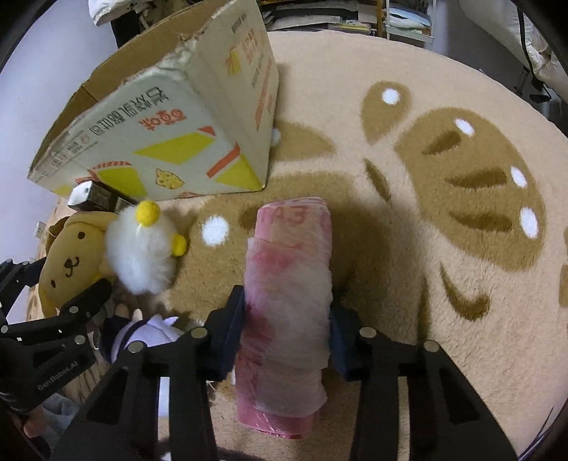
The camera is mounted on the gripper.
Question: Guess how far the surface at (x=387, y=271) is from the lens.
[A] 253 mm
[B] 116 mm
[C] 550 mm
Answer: B

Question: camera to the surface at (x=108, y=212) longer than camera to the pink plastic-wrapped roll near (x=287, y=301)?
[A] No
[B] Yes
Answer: B

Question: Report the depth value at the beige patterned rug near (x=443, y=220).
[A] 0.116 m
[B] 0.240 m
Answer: A

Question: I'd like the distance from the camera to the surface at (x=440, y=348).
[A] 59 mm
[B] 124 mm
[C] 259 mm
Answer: A

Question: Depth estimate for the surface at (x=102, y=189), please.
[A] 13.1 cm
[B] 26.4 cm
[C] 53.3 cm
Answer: A

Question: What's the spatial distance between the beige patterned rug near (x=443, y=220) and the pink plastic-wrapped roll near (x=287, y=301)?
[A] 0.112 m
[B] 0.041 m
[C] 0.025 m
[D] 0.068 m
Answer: A

